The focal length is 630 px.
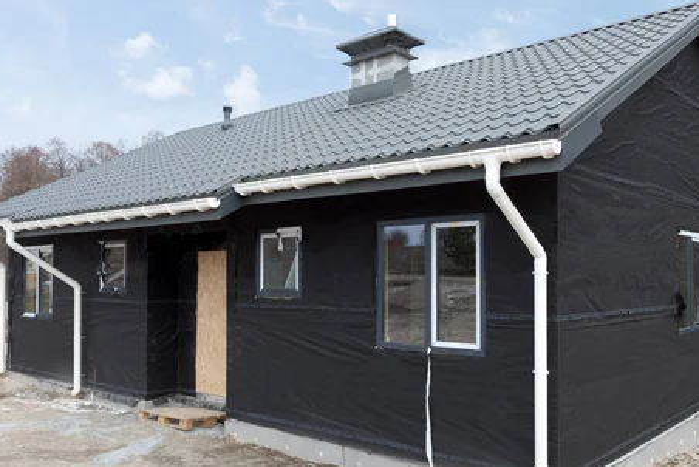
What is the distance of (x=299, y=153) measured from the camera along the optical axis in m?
6.44

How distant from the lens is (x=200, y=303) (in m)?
8.42

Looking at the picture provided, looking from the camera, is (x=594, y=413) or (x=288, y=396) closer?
(x=594, y=413)

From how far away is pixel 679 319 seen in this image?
652 cm

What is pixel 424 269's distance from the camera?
5147 millimetres

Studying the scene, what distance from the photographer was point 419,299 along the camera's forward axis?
5207mm

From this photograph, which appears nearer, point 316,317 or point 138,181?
point 316,317

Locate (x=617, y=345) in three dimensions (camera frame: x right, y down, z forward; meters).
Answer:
(2.32, 0.97, 5.30)

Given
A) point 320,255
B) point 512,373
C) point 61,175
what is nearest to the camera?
point 512,373

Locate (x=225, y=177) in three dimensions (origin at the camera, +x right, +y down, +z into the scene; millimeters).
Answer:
(-1291, -589, 6644)

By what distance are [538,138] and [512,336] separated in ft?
5.17

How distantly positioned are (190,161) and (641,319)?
254 inches

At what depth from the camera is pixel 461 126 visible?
4.99 meters

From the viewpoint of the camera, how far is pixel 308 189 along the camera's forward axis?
548 cm

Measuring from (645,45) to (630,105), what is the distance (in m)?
0.56

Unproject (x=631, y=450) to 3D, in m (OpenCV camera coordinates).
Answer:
(2.52, 1.94, 5.47)

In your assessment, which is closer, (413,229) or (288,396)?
(413,229)

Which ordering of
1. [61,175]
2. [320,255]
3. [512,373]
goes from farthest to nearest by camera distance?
[61,175] > [320,255] > [512,373]

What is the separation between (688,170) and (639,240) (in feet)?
5.99

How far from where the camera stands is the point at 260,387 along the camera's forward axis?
6656 mm

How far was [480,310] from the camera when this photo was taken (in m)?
4.85

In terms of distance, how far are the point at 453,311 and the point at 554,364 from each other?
914 millimetres

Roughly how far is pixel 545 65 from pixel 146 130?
131ft
